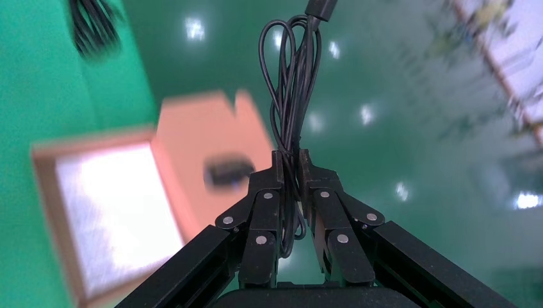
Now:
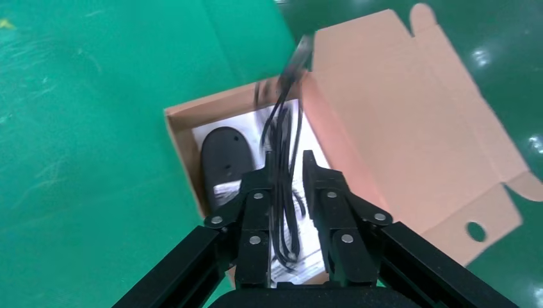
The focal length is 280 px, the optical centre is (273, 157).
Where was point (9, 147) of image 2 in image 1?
out of view
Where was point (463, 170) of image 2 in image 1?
hidden
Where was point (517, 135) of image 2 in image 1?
hidden
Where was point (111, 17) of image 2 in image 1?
out of view
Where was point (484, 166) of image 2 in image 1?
hidden
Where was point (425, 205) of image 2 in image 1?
hidden
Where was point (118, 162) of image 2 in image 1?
out of view
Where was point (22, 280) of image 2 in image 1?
out of view
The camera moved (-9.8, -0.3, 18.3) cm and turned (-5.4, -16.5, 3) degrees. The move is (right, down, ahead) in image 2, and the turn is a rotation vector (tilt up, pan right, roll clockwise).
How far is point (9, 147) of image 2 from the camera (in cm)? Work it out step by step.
Match in image 1: out of view, so can't triangulate
Depth ≈ 27.8 cm
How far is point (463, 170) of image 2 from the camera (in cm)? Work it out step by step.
Match in image 1: hidden, so can't triangulate
Depth ≈ 35.8 cm
